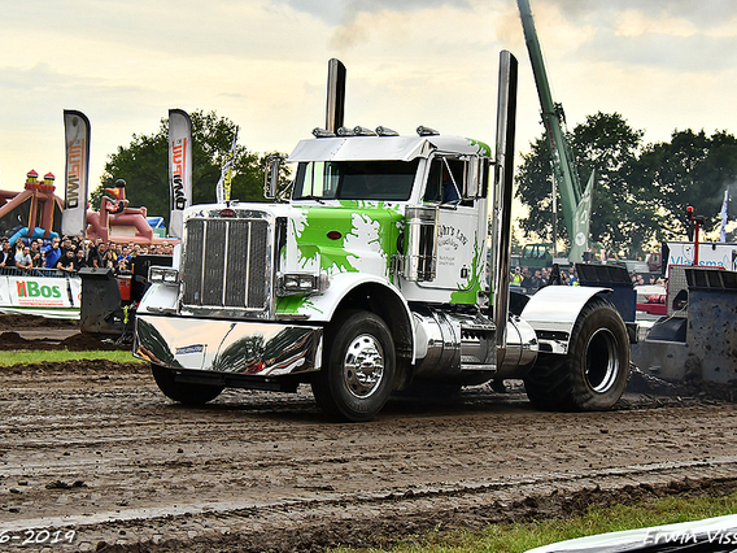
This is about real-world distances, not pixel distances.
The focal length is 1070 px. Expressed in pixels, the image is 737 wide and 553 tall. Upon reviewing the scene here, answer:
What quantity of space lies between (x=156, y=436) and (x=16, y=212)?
115 ft

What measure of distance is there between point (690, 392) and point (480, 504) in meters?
7.77

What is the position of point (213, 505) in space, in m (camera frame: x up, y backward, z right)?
(-1.28, -5.95, -0.87)

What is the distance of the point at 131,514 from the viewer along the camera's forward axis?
18.4ft

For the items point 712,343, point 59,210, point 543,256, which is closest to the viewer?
point 712,343

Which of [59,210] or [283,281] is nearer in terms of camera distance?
[283,281]

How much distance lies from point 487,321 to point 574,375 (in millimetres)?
1423

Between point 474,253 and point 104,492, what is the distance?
563 centimetres

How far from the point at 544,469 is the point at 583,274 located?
300 inches

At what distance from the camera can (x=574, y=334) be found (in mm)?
11625

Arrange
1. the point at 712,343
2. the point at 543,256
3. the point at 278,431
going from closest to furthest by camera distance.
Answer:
1. the point at 278,431
2. the point at 712,343
3. the point at 543,256

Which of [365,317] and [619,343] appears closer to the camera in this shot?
[365,317]

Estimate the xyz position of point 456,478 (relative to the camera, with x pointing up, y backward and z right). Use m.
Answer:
(-1.36, -7.23, 0.59)

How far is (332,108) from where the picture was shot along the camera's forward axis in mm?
12198

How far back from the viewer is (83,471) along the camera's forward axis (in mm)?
6767

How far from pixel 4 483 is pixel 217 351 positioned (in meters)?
3.41

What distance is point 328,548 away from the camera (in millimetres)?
5193

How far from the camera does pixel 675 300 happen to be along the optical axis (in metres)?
23.3

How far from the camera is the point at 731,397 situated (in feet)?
43.4

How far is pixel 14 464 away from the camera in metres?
6.90

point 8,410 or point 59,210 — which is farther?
point 59,210

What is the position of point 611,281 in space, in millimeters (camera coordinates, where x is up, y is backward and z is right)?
(-64, -15044, 3407)

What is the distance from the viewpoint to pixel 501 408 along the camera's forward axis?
12043 mm
